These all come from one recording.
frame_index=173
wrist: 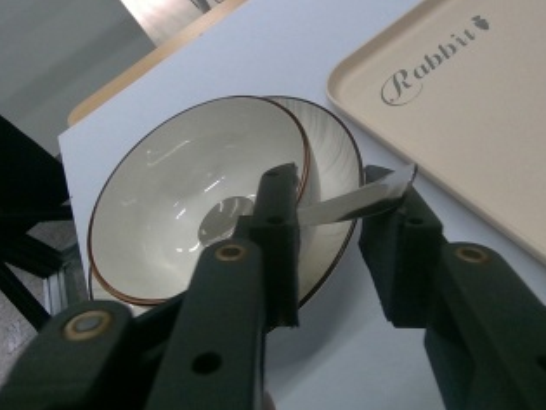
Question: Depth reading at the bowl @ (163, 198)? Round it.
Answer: Roughly 22 cm.

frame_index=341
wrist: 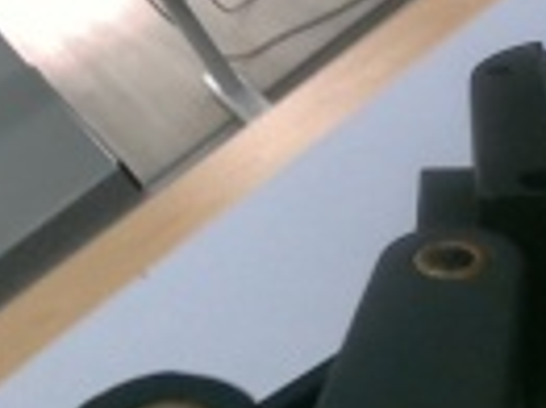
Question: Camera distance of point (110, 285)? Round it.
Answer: Roughly 56 cm.

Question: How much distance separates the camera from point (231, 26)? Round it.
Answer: Roughly 259 cm.

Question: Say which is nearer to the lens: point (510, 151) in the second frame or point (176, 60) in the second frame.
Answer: Point (510, 151) in the second frame.

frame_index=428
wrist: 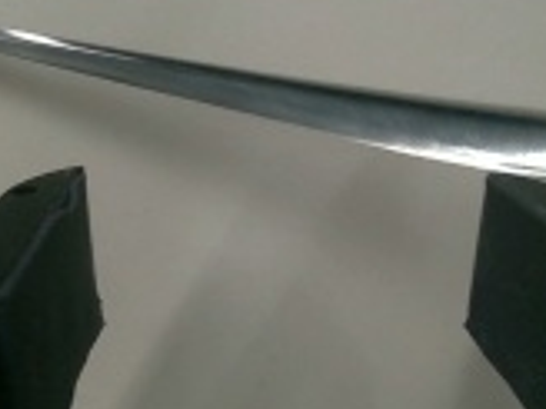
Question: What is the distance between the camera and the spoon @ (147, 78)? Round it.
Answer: Roughly 15 cm.

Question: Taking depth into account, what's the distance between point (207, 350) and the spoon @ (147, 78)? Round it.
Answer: Roughly 6 cm.

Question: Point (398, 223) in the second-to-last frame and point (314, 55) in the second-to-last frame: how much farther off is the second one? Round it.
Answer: Roughly 181 cm.

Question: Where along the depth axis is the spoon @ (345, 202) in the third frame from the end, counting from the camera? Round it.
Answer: Roughly 10 cm.

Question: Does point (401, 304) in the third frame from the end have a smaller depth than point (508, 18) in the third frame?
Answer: Yes.

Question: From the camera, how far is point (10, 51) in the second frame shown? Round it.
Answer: Roughly 188 cm.

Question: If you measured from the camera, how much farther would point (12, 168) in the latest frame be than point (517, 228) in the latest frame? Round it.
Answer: Roughly 5 cm.

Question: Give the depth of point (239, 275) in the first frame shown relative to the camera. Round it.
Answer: Roughly 7 cm.

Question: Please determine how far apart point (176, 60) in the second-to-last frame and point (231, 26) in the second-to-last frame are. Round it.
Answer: Roughly 17 cm.

